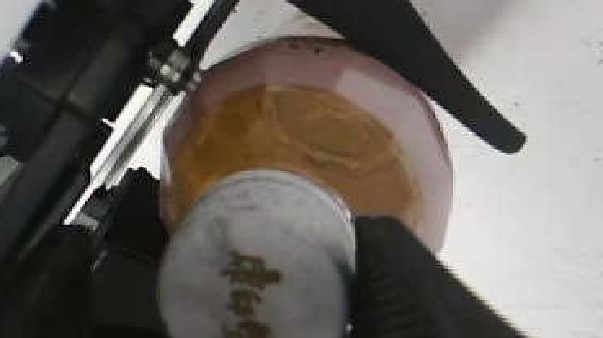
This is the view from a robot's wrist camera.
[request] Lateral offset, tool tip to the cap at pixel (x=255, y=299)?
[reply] 0.5 cm right
